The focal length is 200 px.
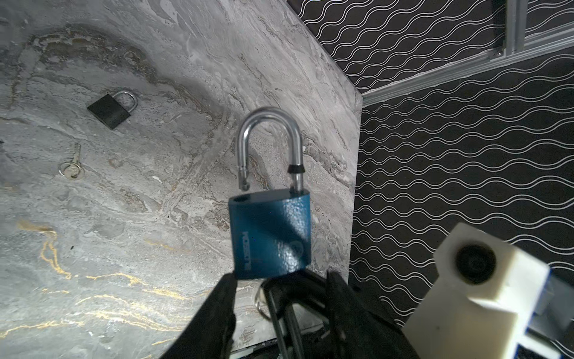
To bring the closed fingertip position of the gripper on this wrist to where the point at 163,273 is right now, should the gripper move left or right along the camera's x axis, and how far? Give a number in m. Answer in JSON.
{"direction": "left", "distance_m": 0.168}

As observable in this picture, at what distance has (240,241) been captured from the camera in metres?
0.09

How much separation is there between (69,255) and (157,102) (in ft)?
0.67

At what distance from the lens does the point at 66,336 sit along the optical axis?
221 millimetres

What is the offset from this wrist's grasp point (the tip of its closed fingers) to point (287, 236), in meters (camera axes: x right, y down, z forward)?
(0.003, -0.022, -0.002)

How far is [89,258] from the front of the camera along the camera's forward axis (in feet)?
0.78

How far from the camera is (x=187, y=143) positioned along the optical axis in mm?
320

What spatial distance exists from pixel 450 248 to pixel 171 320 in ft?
1.15

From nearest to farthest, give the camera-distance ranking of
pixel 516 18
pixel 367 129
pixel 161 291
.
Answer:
pixel 161 291 < pixel 516 18 < pixel 367 129

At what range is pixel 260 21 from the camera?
44.0cm

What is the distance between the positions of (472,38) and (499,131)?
0.24 m

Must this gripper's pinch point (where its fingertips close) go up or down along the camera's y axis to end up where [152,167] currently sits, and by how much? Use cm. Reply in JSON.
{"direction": "up", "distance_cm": 5.1}

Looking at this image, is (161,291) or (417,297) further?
(417,297)

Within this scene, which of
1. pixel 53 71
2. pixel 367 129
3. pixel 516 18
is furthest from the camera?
pixel 367 129

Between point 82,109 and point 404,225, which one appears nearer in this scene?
point 82,109

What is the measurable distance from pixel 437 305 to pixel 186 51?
0.41 metres

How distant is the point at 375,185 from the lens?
70.3 centimetres

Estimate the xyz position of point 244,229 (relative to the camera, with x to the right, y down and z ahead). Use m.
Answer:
(-0.017, 0.025, 0.089)

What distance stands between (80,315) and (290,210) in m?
0.30

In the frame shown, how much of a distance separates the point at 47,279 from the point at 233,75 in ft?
1.18

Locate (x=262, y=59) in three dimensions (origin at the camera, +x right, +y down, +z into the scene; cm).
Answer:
(-4.3, -22.0, 43.7)

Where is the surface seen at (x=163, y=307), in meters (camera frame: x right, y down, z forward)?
(-0.168, 0.185, 0.285)

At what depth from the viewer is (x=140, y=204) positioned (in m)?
0.27

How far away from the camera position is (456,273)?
112mm

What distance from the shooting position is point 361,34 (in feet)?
1.92

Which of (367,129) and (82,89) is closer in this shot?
(82,89)

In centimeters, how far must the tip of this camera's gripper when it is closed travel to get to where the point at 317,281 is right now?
2.0
